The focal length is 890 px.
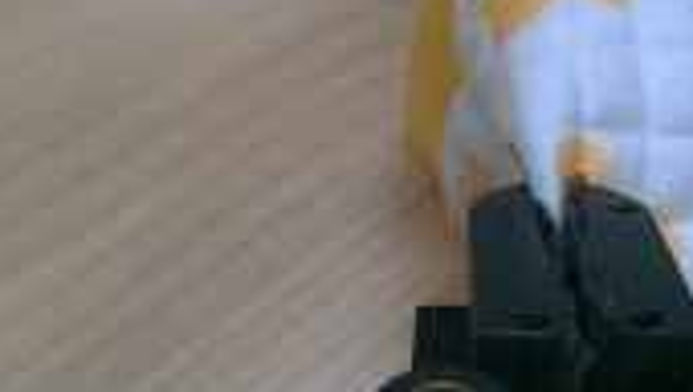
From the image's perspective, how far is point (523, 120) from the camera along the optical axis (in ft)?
0.335

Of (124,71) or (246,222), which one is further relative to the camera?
(124,71)

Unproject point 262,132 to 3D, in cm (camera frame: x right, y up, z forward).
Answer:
(-1.8, 1.4, 20.8)

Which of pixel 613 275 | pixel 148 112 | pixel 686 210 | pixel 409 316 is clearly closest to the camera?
pixel 613 275

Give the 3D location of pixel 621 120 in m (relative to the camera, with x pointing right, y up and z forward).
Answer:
(0.032, 0.009, 0.100)

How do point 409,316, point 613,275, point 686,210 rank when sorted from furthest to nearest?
point 409,316 → point 686,210 → point 613,275

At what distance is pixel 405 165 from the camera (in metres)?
0.204

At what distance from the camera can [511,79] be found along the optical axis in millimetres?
106

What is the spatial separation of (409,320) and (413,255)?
0.016 m

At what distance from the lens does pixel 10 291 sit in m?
0.187

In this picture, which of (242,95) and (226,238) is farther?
(242,95)

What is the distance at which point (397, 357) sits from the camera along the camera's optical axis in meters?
0.178

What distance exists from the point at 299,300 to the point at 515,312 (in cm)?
11.1

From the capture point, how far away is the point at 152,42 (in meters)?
0.222

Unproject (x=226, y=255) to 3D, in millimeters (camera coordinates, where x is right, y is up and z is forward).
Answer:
(-25, -13, 191)

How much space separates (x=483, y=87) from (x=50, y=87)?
0.426ft

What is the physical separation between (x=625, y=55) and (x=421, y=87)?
69 millimetres

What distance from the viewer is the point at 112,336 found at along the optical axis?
18.1cm

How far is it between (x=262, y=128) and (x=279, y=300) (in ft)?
0.143

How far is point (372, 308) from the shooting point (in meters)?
0.184

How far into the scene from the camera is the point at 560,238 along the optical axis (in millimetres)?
96

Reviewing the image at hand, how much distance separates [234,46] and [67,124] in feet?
0.140

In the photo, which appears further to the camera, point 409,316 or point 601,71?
point 409,316
